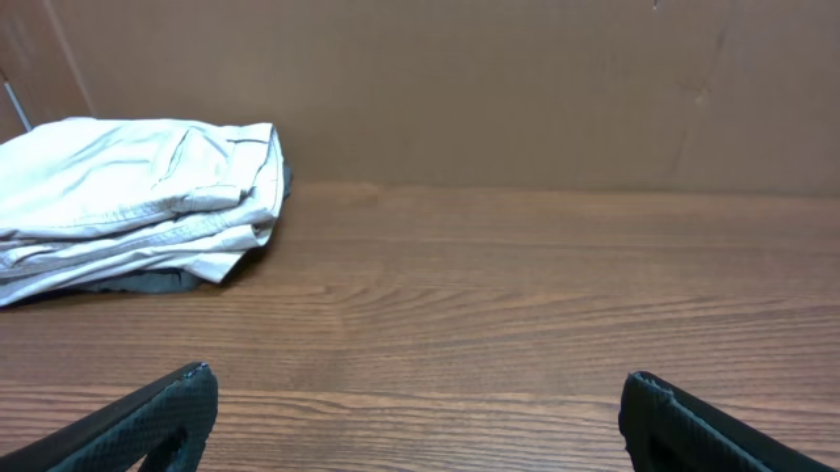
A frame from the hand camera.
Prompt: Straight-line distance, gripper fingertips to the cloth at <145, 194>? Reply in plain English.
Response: The distance from the fingertips to the cloth at <145, 194> is 15.2 inches.

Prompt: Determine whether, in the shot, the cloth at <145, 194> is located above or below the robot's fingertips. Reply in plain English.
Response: The cloth at <145, 194> appears above the robot's fingertips in the shot.

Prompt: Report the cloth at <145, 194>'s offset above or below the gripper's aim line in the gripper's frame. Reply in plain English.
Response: The TCP, moving up or down in the gripper frame to center on the cloth at <145, 194>, needs to go 2.4 inches down.

